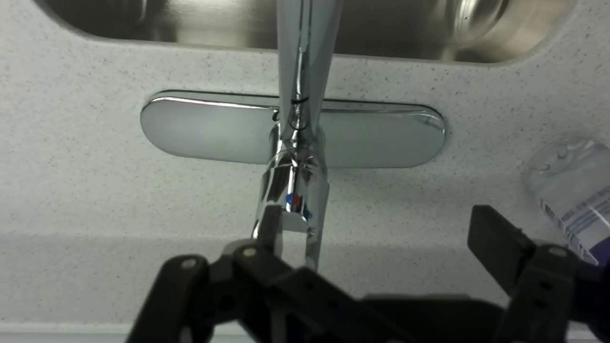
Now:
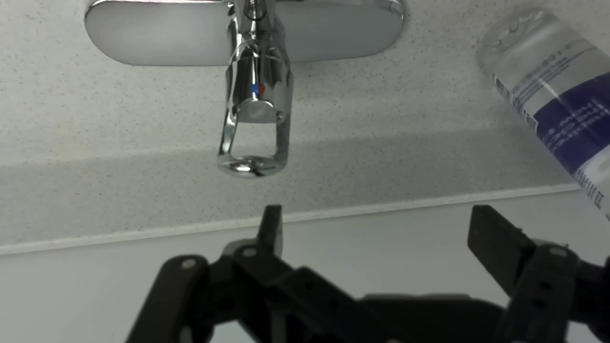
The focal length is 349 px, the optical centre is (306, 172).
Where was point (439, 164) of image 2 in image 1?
[479, 286]
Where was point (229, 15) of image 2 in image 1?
[273, 120]
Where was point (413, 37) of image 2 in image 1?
[455, 154]
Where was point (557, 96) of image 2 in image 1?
out of view
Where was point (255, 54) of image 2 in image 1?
[294, 162]
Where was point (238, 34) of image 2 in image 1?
[279, 140]
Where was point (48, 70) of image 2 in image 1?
[98, 153]
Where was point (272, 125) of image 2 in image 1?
[303, 235]
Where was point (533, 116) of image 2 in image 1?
[588, 250]
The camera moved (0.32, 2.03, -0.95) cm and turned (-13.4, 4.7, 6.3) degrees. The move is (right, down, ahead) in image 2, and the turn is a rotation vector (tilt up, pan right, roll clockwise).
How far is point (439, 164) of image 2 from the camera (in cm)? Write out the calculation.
In image 1: (479, 286)
Lens distortion: small
Corrected for the turn = (479, 286) rotated by (13.4, -4.7, -6.3) degrees = (445, 182)
Shift in y = 182 - 164 = 18 px
Pixels from centre = 182 - 172 = 10 px
Depth = (focal length * move down - pixels from centre * move ahead) / shift = (349 * 2.03 - 10 * (-0.95)) / 18 = (708.47 - (-9.5)) / 18 = 717.97 / 18 = 39.9 cm
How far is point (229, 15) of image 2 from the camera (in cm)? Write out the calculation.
In image 1: (273, 120)
Lens distortion: small
Corrected for the turn = (273, 120) rotated by (13.4, -4.7, -6.3) degrees = (230, 37)
Shift in y = 37 - 15 = 22 px
Pixels from centre = 37 - 172 = -135 px
Depth = (focal length * move down - pixels from centre * move ahead) / shift = (349 * 2.03 - (-135) * (-0.95)) / 22 = (708.47 - 128.25) / 22 = 580.22 / 22 = 26.4 cm
